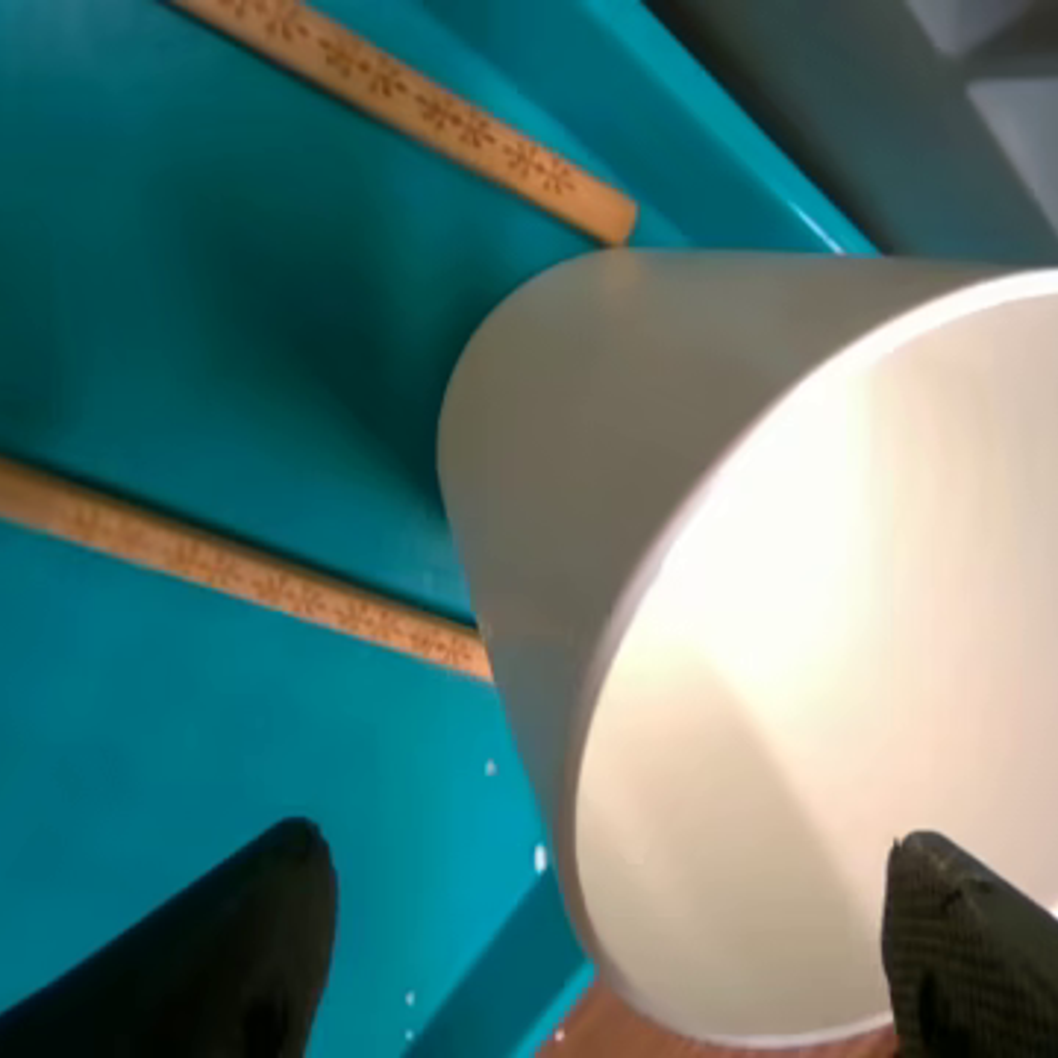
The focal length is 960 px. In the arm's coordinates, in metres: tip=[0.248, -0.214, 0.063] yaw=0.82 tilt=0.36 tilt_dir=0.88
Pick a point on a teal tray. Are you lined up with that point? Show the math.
Teal tray: pixel (39, 224)
Spot straight below the gripper: (605, 870)
Offset right in the image ~ -0.048 m
Offset up in the image ~ 0.056 m
Image right, in the arm's axes = (cos(yaw), sin(yaw)) = (cos(0.82), sin(0.82)) = (0.682, 0.731)
Image up, in the arm's axes = (-sin(yaw), cos(yaw)) = (-0.731, 0.682)
Move = offset right * image right + offset up * image up = -0.048 * (0.682, 0.731) + 0.056 * (-0.731, 0.682) = (-0.074, 0.003) m
New position = tip + move = (0.248, -0.214) + (-0.074, 0.003) = (0.174, -0.211) m
Length of the move = sqrt((-0.074)**2 + 0.003**2) = 0.074 m
Lined up (within 0.02 m)? 0.074 >= 0.02, so no
